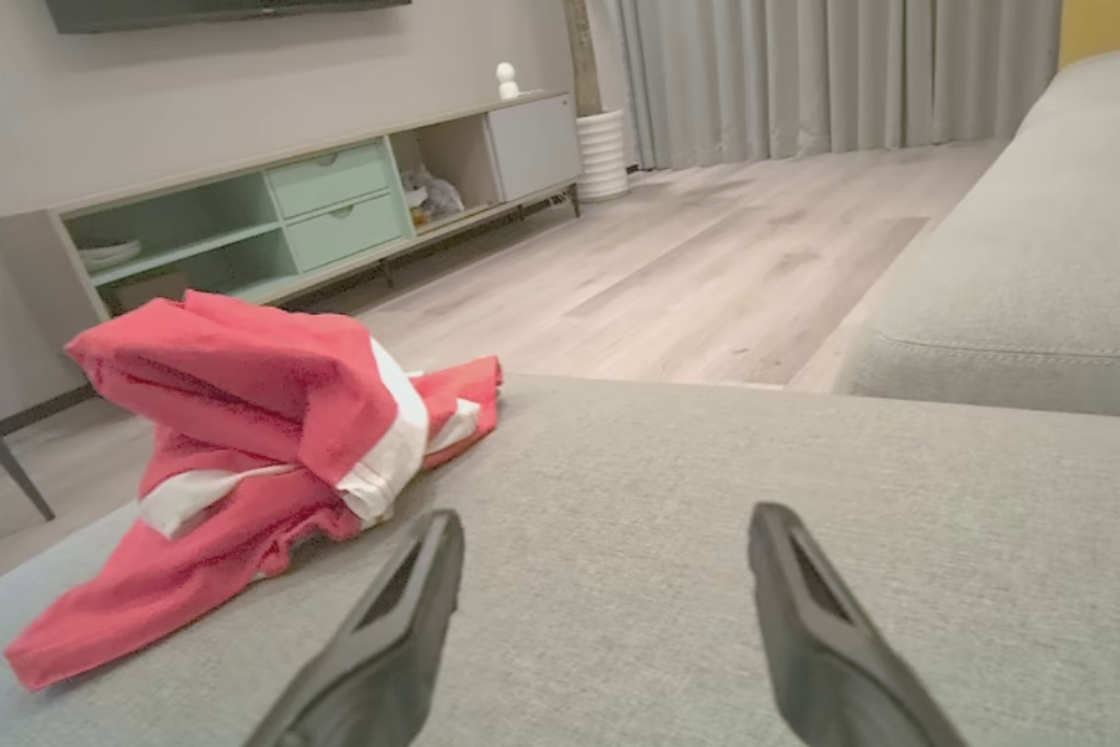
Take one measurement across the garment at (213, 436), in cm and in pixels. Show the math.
Actual span ≈ 13.9 cm
Endpoints: (143, 305), (283, 568)
Apparent span = sqrt((283 - 143)^2 + (568 - 305)^2) = 298 px
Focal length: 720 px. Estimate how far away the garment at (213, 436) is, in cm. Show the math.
Depth = focal length * actual span / apparent span = 720 * 13.9 / 298 = 33.6 cm
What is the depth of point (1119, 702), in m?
0.185
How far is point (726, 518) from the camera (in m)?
0.293
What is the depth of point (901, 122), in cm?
323.9
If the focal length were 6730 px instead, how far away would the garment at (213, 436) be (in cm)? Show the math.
Depth = focal length * actual span / apparent span = 6730 * 13.9 / 298 = 313.9 cm
